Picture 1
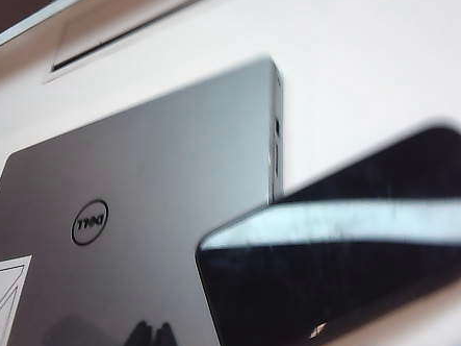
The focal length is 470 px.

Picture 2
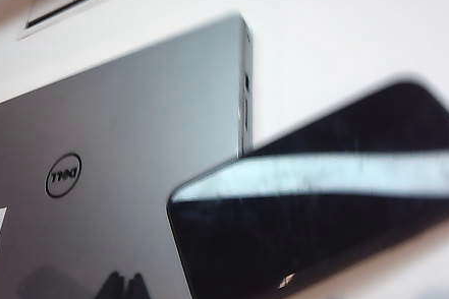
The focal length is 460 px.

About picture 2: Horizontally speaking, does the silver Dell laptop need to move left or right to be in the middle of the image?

right

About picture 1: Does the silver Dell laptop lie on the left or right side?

left

